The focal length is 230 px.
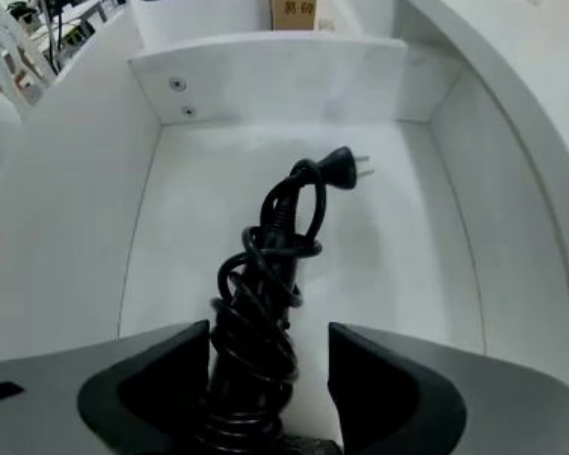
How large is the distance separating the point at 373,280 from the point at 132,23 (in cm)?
29.4

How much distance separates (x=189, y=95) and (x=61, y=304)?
19.5 cm

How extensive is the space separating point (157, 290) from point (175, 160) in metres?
0.120

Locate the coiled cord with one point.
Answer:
(273, 274)

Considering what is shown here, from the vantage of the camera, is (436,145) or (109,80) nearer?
(109,80)

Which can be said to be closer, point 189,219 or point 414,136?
point 189,219

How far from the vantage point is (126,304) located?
15.2cm

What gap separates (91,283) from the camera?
0.123 metres

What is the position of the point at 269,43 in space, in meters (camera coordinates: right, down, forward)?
(-0.009, -0.141, 0.145)

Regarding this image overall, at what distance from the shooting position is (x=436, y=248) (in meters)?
0.171

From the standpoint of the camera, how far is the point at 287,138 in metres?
0.207

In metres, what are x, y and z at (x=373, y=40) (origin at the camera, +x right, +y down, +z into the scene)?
(0.073, -0.146, 0.144)

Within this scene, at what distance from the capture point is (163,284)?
0.522ft

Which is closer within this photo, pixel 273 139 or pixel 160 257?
pixel 160 257

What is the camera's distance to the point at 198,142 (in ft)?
0.671

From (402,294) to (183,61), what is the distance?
0.826ft

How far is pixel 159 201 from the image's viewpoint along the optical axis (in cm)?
18.3

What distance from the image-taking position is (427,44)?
5.70 inches
